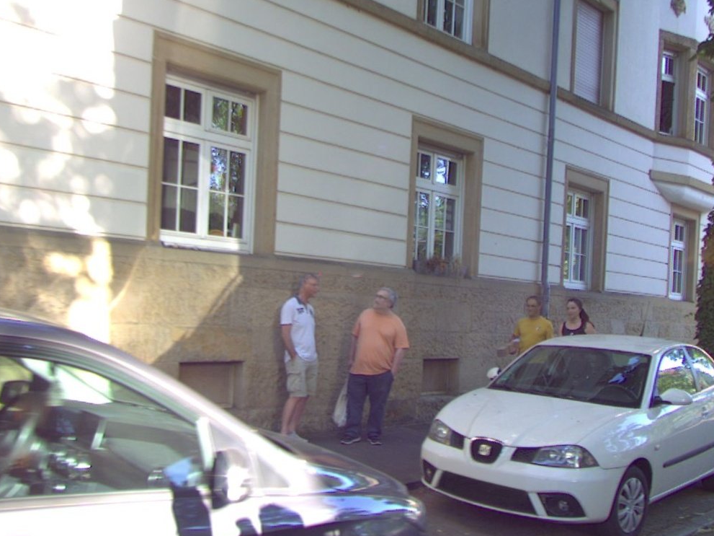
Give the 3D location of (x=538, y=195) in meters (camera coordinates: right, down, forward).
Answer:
(2.84, -1.08, 11.71)

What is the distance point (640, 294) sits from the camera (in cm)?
1419

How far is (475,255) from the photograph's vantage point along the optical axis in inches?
416

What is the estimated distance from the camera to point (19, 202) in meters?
5.94

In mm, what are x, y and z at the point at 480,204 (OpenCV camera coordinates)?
(1760, -865, 10603)

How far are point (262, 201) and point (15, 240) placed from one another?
2769 millimetres

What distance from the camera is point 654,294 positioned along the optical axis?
14.6 meters

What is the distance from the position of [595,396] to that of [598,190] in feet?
27.4

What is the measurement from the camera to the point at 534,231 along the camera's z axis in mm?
11605

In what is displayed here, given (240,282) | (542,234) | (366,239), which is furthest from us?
(542,234)

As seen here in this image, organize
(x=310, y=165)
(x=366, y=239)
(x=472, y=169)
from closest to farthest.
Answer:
(x=310, y=165) < (x=366, y=239) < (x=472, y=169)

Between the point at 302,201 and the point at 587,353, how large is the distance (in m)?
3.46

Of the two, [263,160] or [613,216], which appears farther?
[613,216]

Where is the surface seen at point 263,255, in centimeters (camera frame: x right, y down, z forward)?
(-103, -13, 774)

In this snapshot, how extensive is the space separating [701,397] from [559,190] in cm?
614

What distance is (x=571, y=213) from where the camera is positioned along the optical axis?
42.4 ft

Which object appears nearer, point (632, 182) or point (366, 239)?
point (366, 239)

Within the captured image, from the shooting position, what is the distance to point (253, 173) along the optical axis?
7958 millimetres

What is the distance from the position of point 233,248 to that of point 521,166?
214 inches

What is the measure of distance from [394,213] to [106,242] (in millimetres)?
4007

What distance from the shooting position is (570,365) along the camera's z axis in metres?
7.34

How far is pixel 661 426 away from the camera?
5.68m

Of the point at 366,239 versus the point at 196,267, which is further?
the point at 366,239
